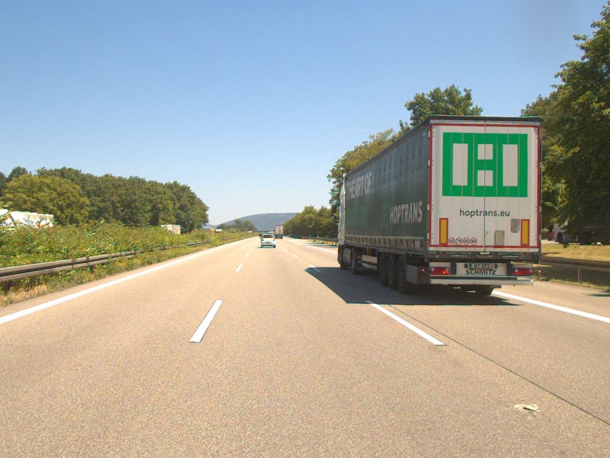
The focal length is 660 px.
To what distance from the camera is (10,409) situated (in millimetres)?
5655

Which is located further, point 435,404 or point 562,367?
point 562,367

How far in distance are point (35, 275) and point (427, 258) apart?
10.2 m

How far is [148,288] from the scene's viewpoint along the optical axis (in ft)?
60.2

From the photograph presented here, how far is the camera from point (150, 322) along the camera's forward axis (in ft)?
37.4

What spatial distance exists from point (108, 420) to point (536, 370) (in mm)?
4823

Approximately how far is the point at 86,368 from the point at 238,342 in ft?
7.96

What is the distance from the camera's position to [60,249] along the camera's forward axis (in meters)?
21.1

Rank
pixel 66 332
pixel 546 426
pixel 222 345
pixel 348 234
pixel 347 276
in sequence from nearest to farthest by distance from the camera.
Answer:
1. pixel 546 426
2. pixel 222 345
3. pixel 66 332
4. pixel 347 276
5. pixel 348 234

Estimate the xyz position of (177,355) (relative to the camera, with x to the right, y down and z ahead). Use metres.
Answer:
(-1.64, 1.55, 8.37)

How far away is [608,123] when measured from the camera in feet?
90.7

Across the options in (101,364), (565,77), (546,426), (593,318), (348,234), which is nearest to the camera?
(546,426)

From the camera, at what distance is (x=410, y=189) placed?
16507 millimetres

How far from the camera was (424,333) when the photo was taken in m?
10.4

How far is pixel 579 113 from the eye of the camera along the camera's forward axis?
30.1 meters

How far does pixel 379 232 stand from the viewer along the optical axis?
66.6 ft

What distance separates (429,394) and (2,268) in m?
12.5

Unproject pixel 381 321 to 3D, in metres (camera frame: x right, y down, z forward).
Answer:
(1.38, 1.58, 11.87)

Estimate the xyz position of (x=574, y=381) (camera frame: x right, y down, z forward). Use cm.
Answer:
(284, 153, 702)

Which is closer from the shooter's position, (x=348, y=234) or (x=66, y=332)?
(x=66, y=332)

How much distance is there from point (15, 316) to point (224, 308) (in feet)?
13.2

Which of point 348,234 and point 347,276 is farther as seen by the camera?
point 348,234

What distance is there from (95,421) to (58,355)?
10.5 ft
